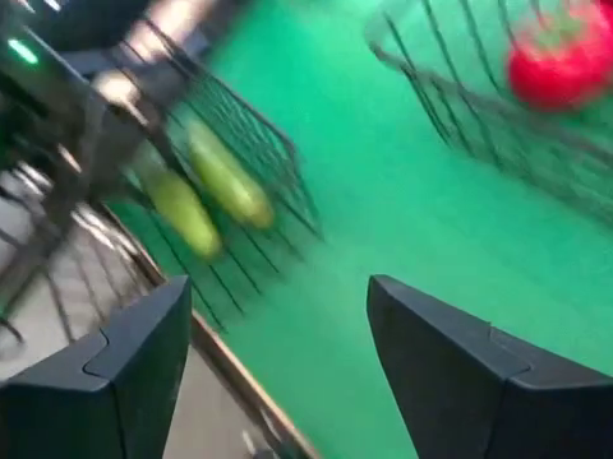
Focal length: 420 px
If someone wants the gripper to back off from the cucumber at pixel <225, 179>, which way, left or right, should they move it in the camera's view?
right

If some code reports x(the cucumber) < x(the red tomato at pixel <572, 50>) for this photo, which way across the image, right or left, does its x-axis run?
right

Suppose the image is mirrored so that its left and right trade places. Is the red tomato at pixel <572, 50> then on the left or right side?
left

